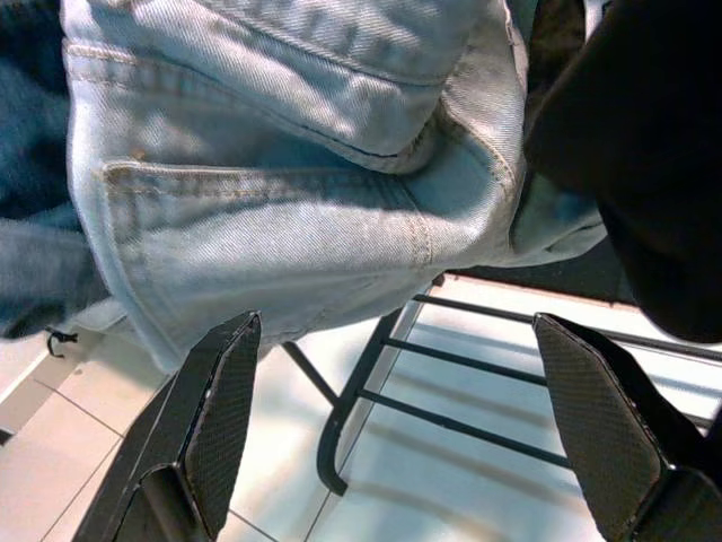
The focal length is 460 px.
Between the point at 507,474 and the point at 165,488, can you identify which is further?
the point at 507,474

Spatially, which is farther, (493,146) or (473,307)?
(473,307)

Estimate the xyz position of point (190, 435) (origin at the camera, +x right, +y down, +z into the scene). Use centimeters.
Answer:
(-2.7, 2.7, 7.2)

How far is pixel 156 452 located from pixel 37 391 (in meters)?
1.283

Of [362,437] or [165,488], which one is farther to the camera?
[362,437]

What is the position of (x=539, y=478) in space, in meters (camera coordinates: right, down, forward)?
(0.269, 0.319, 0.680)

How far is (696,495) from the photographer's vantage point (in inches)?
2.66

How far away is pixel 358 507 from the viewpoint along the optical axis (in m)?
0.740

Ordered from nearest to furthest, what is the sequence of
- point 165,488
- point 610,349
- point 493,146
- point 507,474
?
point 165,488
point 610,349
point 493,146
point 507,474

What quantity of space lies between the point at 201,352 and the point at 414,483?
0.737 meters

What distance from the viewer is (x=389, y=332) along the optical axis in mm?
861

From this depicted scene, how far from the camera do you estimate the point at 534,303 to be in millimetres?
842

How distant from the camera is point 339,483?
0.760m

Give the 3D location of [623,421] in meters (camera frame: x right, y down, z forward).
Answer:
(0.045, 0.027, 0.078)

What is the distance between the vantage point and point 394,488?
2.429 feet

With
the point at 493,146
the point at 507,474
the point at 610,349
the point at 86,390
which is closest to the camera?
the point at 610,349

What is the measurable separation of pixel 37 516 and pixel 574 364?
1.146 meters

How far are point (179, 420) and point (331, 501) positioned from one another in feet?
2.547

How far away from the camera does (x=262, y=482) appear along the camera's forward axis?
2.651 ft

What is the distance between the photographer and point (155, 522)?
67mm

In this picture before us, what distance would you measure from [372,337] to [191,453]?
76.1 cm

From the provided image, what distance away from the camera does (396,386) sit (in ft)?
2.744
